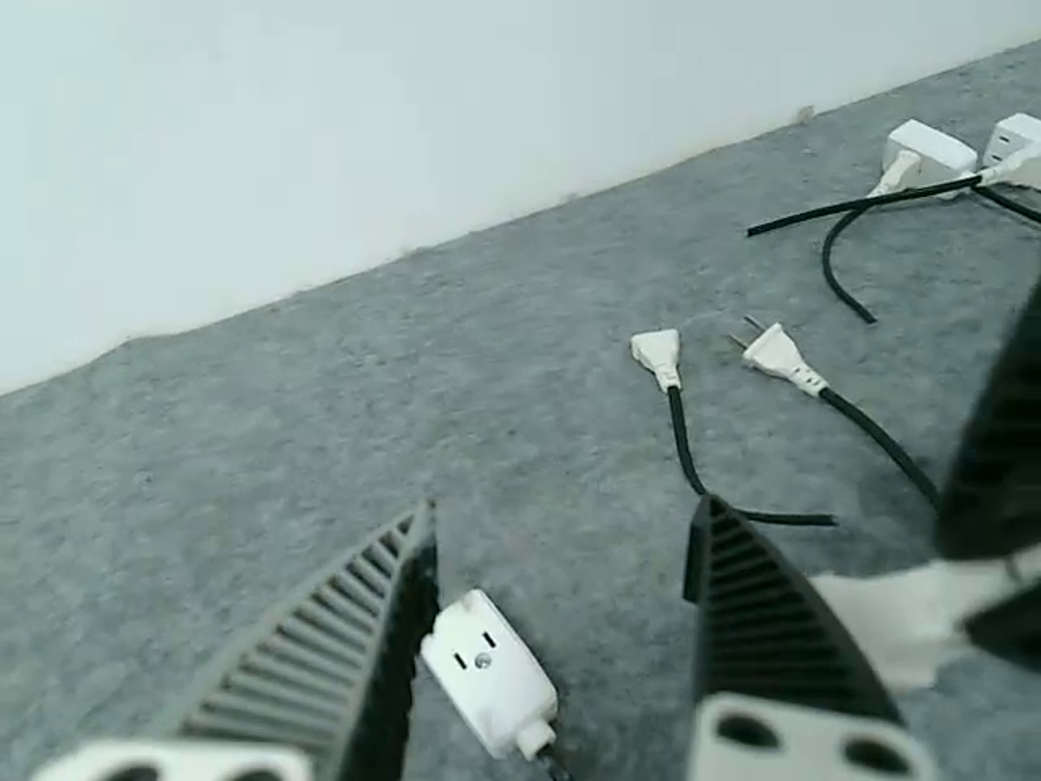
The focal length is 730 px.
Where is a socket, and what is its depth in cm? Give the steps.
Location: (490, 671)
Edge pixels: (455, 707), (532, 654)
Size in pixels = √((532 - 455)² + (707 - 654)²) = 93 px
Physical size ≈ 3.0 cm
Depth = focal length × physical size / size in pixels = 730 × 3.0 / 93 = 23.5 cm
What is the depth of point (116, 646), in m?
0.30
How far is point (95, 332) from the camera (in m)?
0.44
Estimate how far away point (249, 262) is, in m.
0.46
